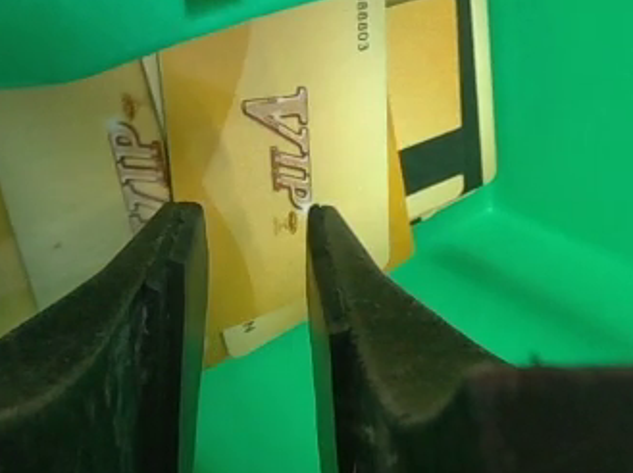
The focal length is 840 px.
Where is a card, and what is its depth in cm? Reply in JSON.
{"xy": [72, 133], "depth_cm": 15.5}
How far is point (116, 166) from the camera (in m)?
0.161
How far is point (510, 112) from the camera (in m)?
0.212
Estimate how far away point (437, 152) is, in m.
0.205
